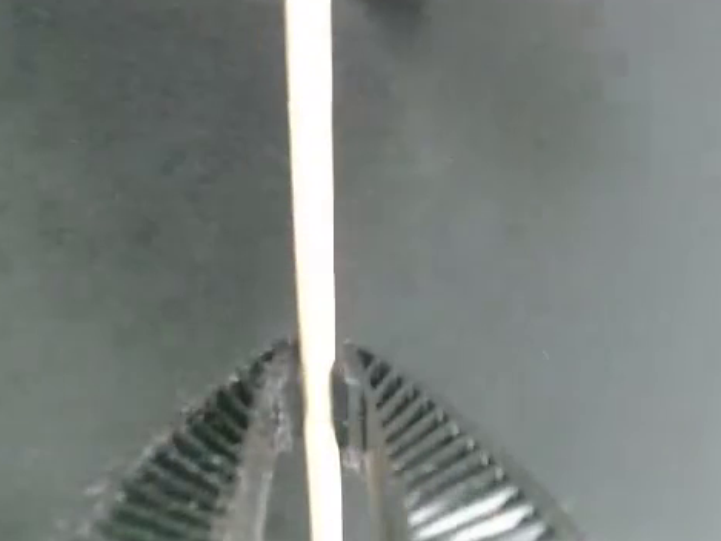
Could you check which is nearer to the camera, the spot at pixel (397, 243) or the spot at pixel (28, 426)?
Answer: The spot at pixel (28, 426).
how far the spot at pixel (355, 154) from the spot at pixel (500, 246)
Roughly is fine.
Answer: 84mm.
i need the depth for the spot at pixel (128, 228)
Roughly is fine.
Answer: 187mm.
